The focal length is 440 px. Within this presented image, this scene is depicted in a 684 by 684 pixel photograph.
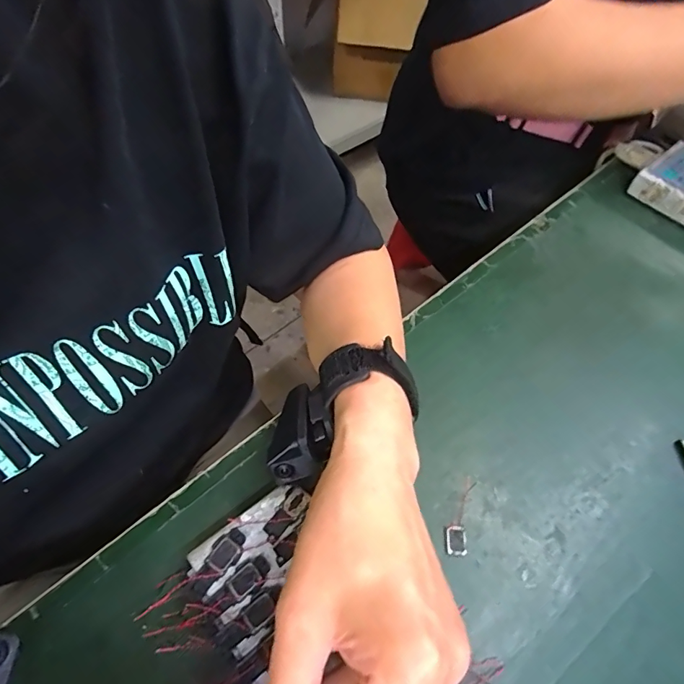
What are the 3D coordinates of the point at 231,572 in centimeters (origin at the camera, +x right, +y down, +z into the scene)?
(-6.3, 13.0, 24.7)

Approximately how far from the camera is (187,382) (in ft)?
1.066

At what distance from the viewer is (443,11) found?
487mm

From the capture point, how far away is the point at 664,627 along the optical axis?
10.31 inches

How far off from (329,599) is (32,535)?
0.261m

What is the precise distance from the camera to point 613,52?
0.376m

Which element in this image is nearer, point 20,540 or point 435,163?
point 20,540

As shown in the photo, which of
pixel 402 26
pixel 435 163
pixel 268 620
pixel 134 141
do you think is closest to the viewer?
pixel 134 141

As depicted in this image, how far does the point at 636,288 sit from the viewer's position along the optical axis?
41.1 cm

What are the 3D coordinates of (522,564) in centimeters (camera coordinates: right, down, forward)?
(11.5, 14.2, 27.8)

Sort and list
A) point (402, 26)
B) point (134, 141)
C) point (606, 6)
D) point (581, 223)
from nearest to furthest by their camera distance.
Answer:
1. point (134, 141)
2. point (606, 6)
3. point (581, 223)
4. point (402, 26)

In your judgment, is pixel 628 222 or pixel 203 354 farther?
pixel 628 222

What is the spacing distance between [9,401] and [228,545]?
0.475 feet

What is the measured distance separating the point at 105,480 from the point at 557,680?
31.4 centimetres

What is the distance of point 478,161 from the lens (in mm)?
615

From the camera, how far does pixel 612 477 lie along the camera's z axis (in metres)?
0.308

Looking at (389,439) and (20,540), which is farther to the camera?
(20,540)

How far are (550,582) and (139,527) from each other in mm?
263

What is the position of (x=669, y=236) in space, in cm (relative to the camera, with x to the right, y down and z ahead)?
(33.5, -10.8, 44.5)

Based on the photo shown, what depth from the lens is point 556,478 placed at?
307 mm

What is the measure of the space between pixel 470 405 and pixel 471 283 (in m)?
0.123

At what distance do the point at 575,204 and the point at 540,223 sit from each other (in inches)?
2.17

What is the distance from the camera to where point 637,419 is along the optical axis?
33.3 centimetres
